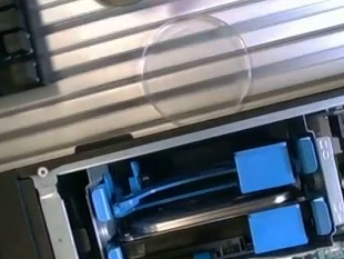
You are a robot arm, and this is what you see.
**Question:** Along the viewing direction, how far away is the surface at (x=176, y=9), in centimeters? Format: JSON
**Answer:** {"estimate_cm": 37.9}

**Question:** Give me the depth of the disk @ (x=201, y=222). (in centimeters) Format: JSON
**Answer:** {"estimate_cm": 22.1}

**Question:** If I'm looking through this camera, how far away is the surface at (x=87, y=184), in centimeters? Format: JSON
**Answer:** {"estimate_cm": 23.0}

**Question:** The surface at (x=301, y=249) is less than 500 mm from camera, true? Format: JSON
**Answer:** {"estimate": true}

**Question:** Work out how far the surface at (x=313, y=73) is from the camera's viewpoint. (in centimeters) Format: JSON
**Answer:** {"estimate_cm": 37.1}

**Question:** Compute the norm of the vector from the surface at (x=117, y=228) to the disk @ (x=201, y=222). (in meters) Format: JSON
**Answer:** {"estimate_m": 0.050}

